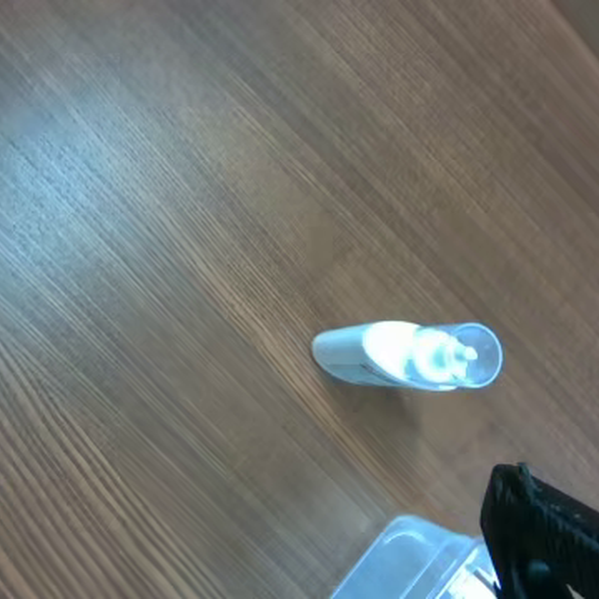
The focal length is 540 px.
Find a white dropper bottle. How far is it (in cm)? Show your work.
Pixel: (390, 351)
Opposite edges: (406, 386), (408, 323)
Span in the image = sqrt((408 - 406)**2 + (386 - 323)**2) = 63 px
Physical span ~ 3.3 cm
Depth = focal length * physical span / span in the image = 540 * 3.3 / 63 = 28.3 cm
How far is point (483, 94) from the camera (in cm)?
42.6
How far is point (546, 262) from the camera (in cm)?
41.9
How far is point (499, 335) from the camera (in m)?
0.40
